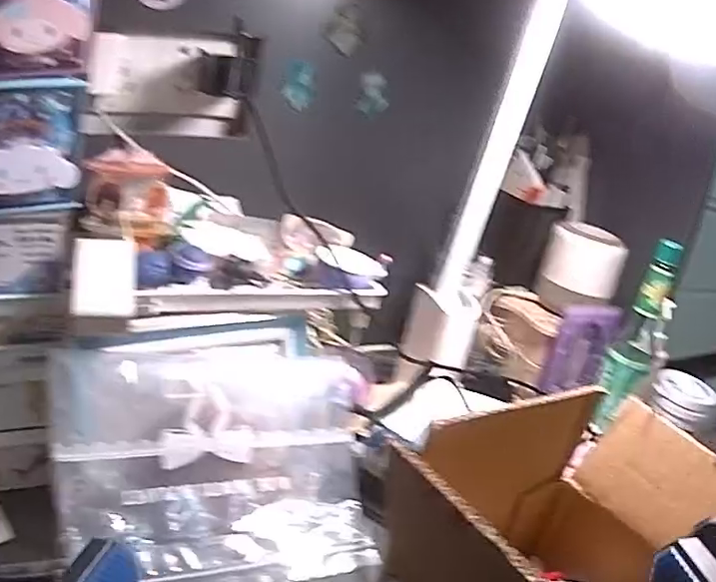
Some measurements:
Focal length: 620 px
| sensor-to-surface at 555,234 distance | 27in. |
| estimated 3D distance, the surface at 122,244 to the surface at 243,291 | 4in. |
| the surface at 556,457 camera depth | 14in. |
